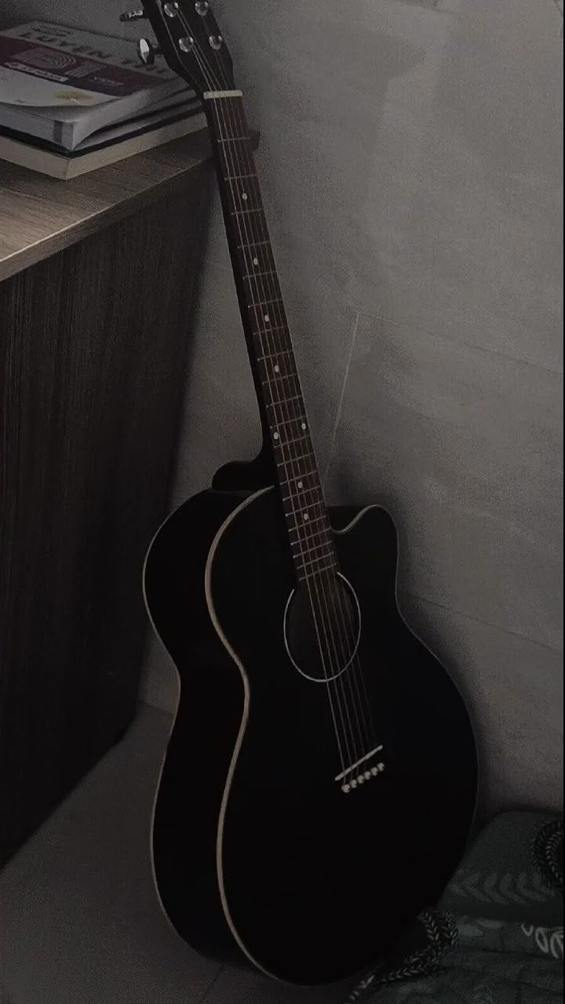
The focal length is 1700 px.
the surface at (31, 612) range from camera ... 1641 millimetres
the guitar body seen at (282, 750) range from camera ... 1567 millimetres
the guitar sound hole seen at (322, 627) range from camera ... 1573 millimetres
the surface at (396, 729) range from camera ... 1626 millimetres
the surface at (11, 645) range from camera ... 1627 millimetres
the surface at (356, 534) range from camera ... 1607 millimetres
